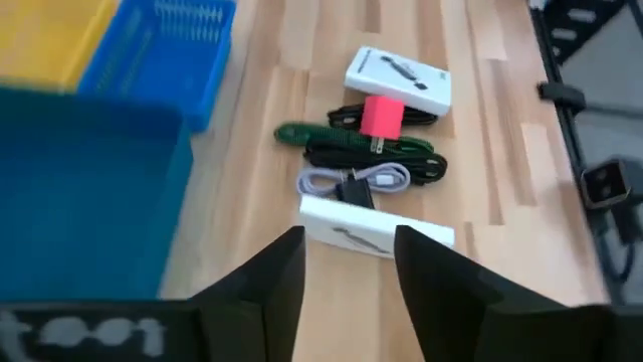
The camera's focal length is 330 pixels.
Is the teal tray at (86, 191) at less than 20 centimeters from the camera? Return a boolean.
False
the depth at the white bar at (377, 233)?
The estimated depth of the white bar at (377, 233) from the camera is 24.3 centimeters.
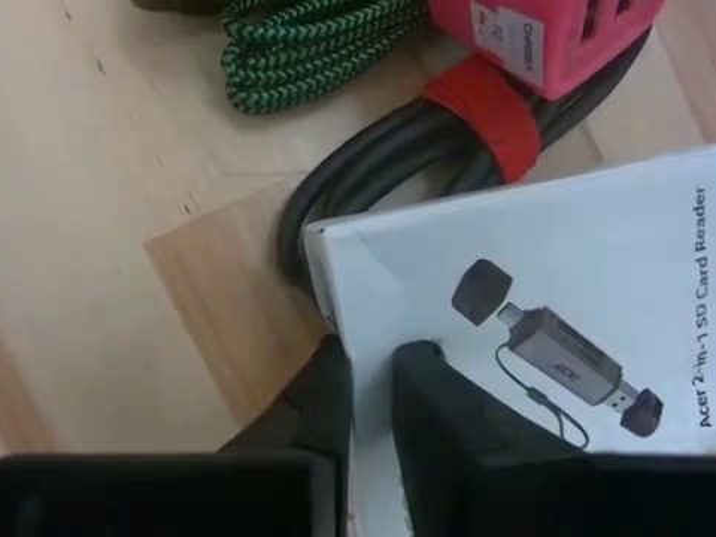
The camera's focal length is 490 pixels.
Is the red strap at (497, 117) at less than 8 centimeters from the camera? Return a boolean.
False
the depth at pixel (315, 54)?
The estimated depth of pixel (315, 54) from the camera is 10.6 centimeters.
